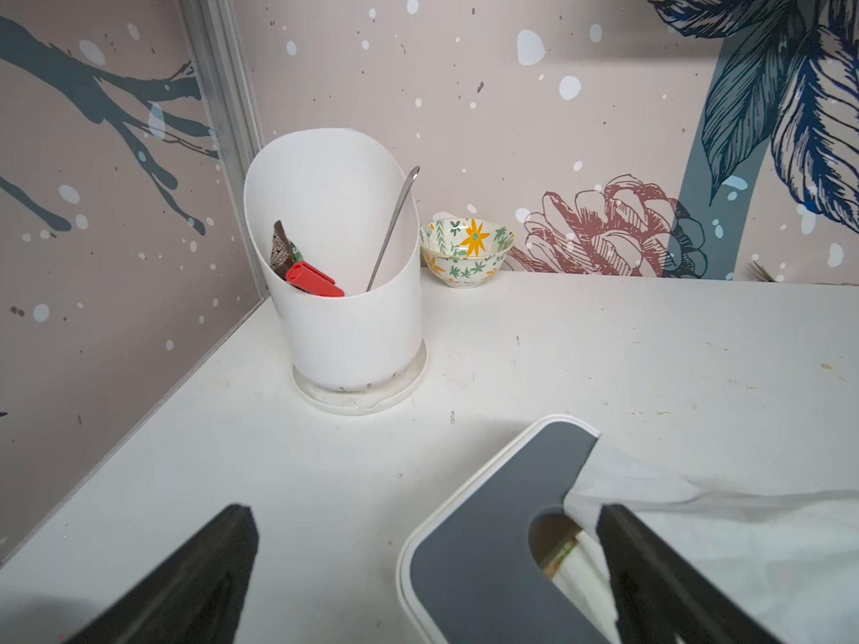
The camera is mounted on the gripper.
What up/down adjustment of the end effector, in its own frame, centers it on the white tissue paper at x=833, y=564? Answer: Down by 3.2cm
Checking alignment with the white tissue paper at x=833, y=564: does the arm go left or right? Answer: Right
